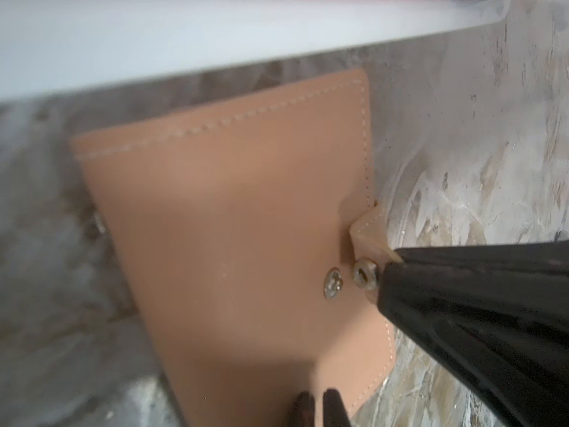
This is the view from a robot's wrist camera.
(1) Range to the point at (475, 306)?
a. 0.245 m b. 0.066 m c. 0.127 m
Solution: b
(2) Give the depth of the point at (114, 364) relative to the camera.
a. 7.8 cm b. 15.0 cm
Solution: a
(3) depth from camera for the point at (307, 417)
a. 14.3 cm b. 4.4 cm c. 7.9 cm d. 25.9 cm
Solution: c
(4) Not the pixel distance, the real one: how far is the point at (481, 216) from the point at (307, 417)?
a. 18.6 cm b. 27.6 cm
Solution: a
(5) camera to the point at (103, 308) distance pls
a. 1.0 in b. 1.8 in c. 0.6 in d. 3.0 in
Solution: d
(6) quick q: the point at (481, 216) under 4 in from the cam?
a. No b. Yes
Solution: a
